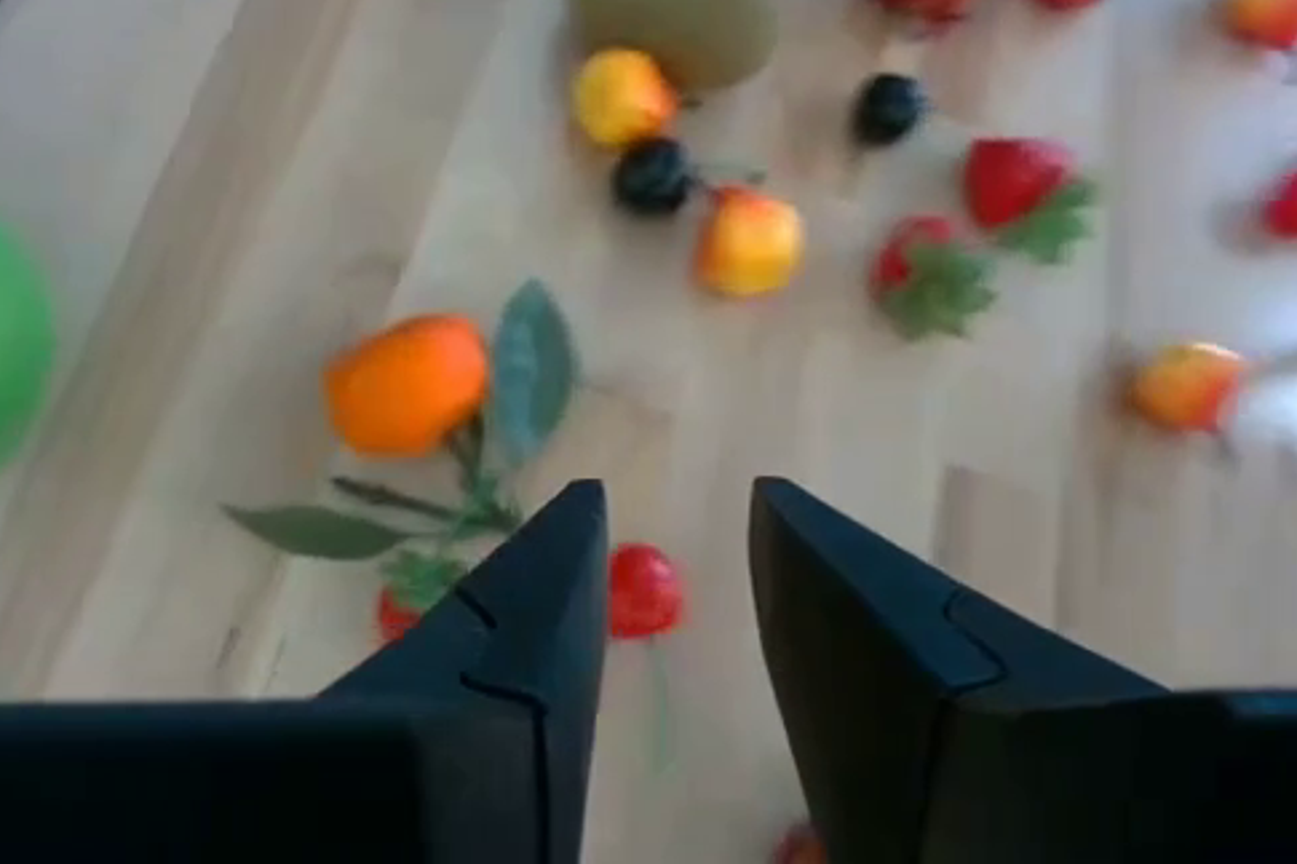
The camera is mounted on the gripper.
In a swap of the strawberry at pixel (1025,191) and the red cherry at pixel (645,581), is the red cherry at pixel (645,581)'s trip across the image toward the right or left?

Right

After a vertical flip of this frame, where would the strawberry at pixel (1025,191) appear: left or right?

Right

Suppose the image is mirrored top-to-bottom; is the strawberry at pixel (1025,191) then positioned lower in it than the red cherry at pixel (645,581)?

Yes

